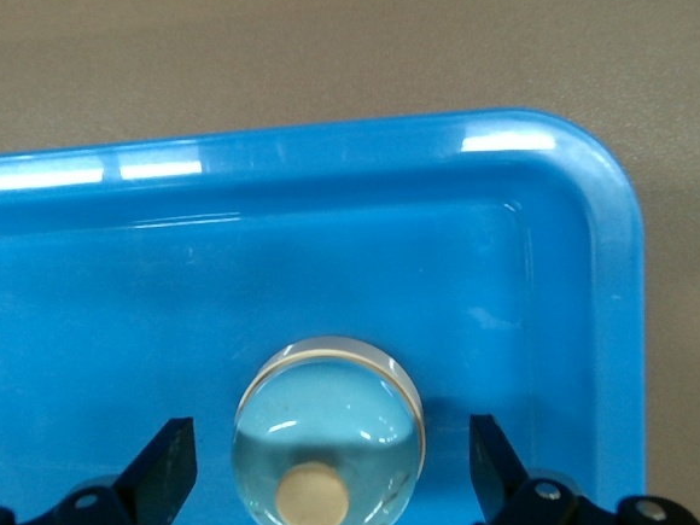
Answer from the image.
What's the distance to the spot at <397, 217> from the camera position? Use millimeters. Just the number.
154
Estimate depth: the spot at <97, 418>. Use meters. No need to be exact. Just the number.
0.18
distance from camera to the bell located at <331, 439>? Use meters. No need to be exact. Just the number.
0.13
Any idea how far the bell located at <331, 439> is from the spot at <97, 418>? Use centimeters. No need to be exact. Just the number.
10
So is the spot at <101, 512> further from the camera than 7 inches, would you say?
No.
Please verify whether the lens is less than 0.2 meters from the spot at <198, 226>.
Yes.
